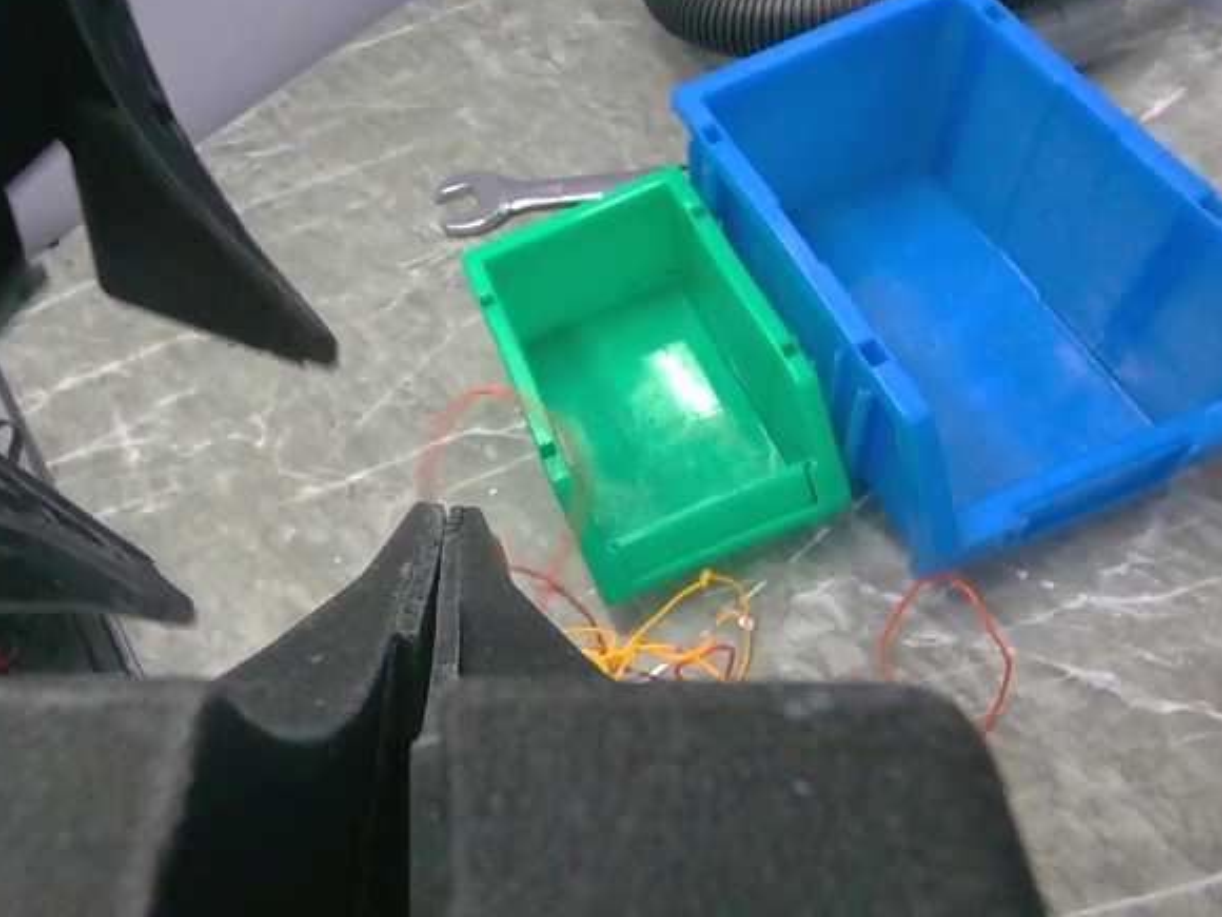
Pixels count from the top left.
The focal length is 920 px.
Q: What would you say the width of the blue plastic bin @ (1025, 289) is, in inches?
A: 6.3in
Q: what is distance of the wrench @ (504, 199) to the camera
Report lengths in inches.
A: 22.6in
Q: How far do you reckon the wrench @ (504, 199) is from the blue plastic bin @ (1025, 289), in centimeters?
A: 29.4cm
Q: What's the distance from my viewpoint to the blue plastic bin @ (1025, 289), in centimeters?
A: 46.4cm
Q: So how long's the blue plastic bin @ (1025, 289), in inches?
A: 9.8in
